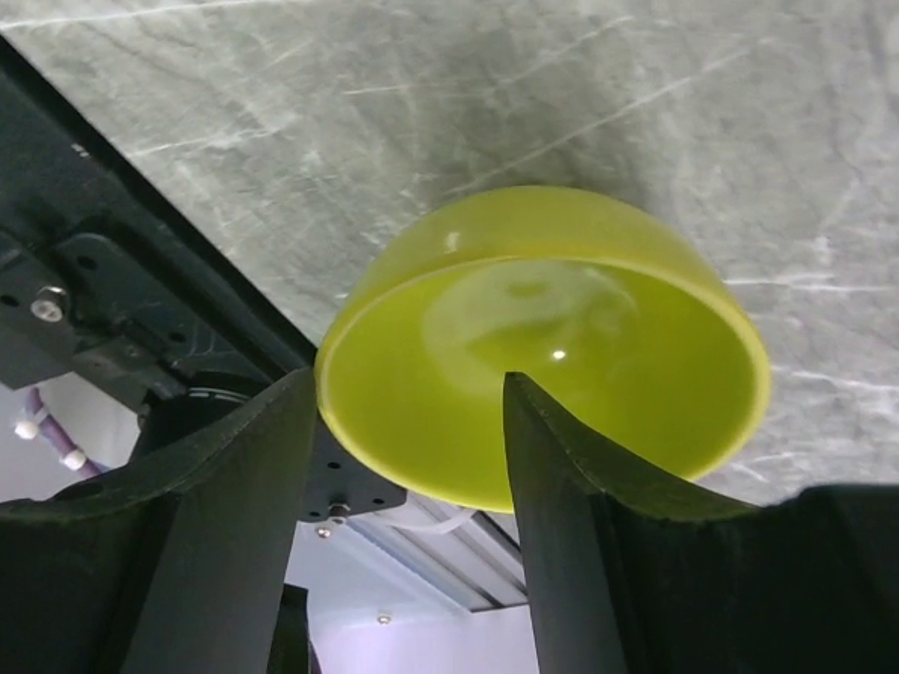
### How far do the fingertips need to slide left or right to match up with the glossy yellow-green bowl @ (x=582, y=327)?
5.6 centimeters to the right

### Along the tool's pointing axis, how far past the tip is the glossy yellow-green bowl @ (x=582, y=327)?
4.0 centimeters

